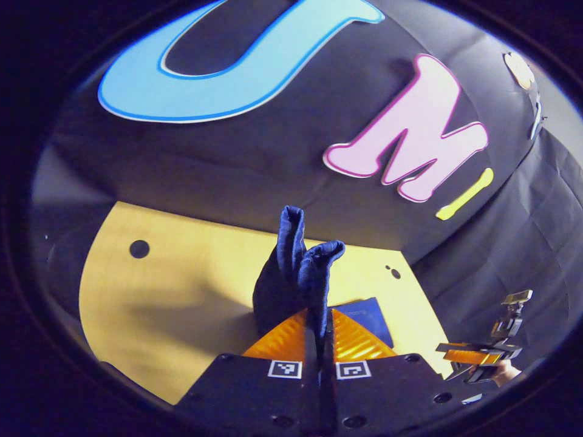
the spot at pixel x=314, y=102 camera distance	0.20 metres.
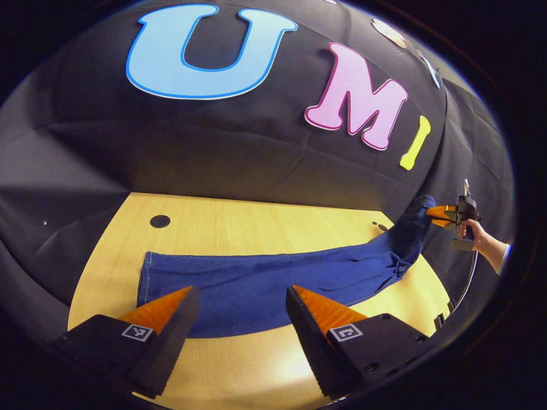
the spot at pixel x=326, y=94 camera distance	0.33 metres.
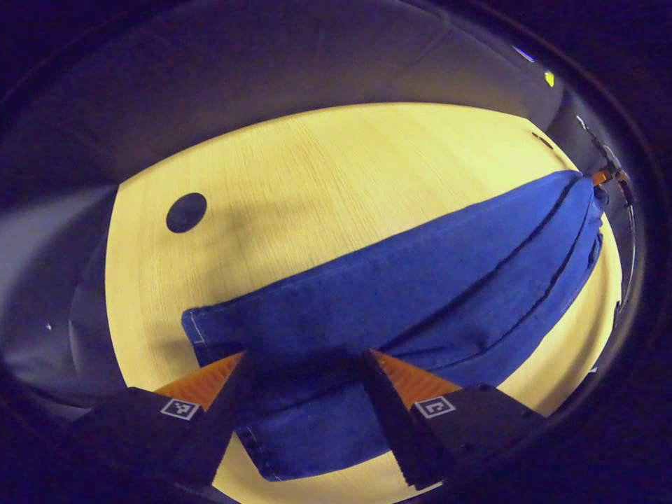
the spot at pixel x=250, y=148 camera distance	0.26 metres.
